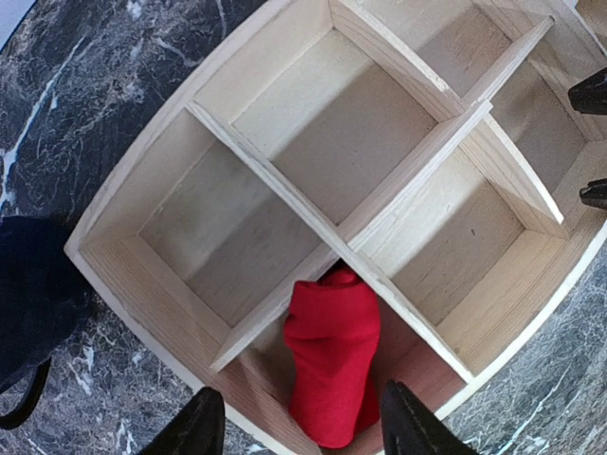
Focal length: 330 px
To be in line with the dark blue mug, the fingertips should slide 13 centimeters to the left.
To bring the jaws onto the wooden tray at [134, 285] vertically in the wrist view, the gripper should travel 1 centimeter up.
The side offset from the fingertips to the wooden tray works out to 7 centimeters to the left.
